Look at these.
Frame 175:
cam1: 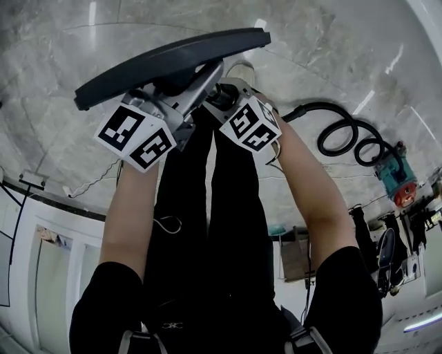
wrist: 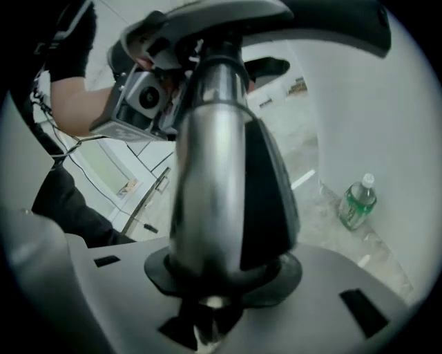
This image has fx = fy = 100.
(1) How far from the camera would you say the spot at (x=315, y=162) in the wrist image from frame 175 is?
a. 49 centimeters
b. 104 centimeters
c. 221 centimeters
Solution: a
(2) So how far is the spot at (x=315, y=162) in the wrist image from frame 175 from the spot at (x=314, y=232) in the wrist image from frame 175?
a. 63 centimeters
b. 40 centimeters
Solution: b
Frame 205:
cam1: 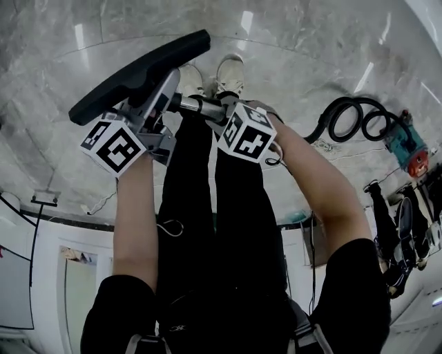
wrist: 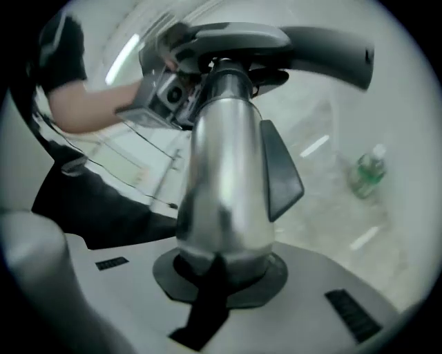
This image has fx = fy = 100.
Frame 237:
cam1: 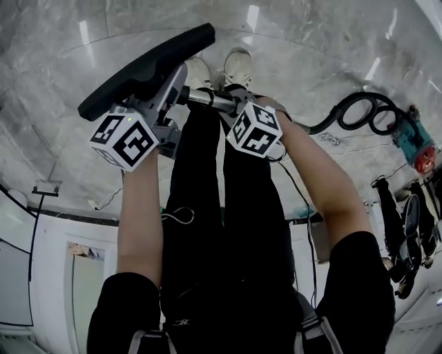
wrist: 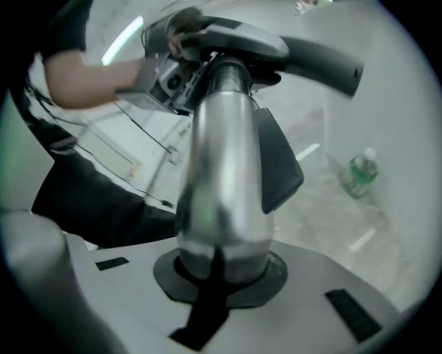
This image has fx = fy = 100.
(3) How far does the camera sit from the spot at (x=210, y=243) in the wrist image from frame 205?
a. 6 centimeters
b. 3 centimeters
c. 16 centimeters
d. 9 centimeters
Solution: d
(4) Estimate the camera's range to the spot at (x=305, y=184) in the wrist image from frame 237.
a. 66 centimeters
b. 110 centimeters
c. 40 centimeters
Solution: c
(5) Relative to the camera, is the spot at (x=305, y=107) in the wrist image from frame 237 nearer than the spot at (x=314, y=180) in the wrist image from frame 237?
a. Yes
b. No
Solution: b
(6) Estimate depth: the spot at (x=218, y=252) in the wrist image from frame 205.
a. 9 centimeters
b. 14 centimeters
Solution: a
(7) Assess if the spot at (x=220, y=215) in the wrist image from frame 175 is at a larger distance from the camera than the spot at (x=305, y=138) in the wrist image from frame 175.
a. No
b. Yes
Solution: a
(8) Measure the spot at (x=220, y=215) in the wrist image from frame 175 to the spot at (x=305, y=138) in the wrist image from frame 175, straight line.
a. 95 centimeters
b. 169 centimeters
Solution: a
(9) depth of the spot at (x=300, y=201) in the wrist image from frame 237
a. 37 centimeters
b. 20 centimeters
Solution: a
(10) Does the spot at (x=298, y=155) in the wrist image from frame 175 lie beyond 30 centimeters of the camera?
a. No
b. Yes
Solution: b
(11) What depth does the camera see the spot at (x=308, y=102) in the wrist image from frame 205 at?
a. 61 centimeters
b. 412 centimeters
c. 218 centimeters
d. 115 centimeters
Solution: a
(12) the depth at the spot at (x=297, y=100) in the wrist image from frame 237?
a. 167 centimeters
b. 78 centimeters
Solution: b
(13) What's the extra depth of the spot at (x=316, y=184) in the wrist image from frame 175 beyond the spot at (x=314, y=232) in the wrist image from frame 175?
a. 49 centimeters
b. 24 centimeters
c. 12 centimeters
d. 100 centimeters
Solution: c
